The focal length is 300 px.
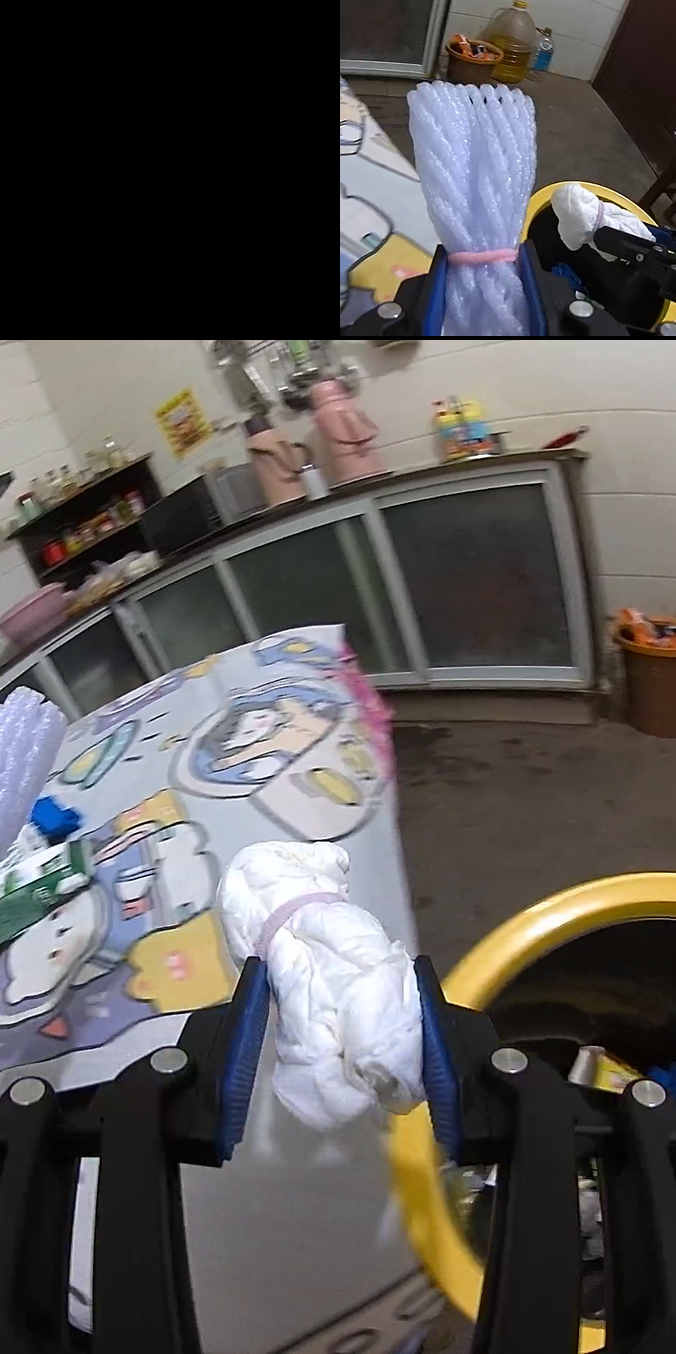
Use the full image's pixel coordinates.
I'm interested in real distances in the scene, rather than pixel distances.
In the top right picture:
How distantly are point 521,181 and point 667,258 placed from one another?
12.1 centimetres

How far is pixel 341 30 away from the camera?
3.375 feet

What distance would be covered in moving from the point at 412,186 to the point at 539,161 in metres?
1.007

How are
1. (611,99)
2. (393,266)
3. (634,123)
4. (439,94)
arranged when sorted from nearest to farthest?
(439,94), (393,266), (634,123), (611,99)

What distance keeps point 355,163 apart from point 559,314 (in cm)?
28.5

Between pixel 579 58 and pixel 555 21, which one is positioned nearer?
pixel 555 21

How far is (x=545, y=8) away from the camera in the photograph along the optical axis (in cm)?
168.9

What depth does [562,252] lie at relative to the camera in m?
0.540

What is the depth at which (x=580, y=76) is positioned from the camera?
6.898 ft

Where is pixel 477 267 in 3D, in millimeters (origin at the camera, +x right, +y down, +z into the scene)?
(-10, 34, 99)

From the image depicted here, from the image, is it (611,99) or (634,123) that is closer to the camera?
(634,123)

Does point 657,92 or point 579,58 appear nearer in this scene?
point 657,92

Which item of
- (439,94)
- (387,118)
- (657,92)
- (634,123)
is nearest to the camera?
(439,94)

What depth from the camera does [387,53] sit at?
1.176 metres

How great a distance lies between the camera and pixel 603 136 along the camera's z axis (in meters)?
1.626

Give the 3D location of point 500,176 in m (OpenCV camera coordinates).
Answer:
(-0.003, 0.003, 0.110)

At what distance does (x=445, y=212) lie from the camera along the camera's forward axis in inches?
3.99

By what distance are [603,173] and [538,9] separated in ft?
3.531

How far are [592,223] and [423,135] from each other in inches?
5.56

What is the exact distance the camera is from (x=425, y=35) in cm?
115.8

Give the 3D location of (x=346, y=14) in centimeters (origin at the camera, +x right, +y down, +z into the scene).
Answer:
(-64.0, -63.3, 99.1)

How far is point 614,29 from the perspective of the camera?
6.132 ft

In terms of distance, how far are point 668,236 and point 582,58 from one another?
2010mm
